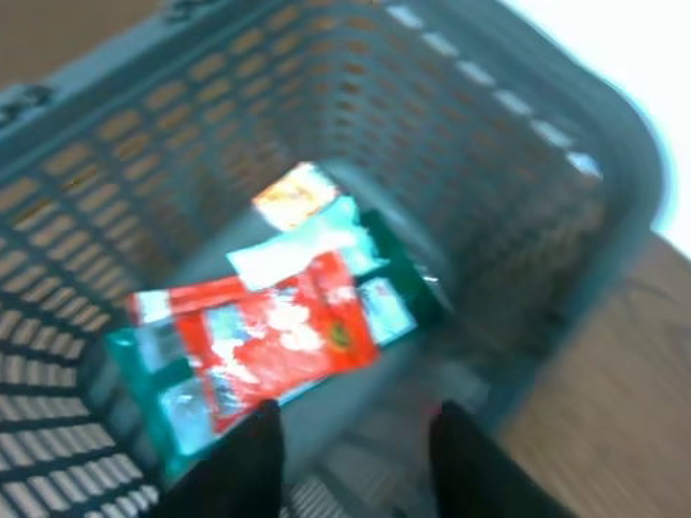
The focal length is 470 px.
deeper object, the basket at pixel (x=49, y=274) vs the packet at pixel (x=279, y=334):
The packet
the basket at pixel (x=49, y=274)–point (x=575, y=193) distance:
37.8 centimeters
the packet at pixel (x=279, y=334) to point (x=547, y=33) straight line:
31.6 centimeters
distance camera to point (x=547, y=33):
28.3 centimeters
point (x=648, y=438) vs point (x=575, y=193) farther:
Point (x=648, y=438)
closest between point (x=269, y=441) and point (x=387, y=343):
Point (x=269, y=441)
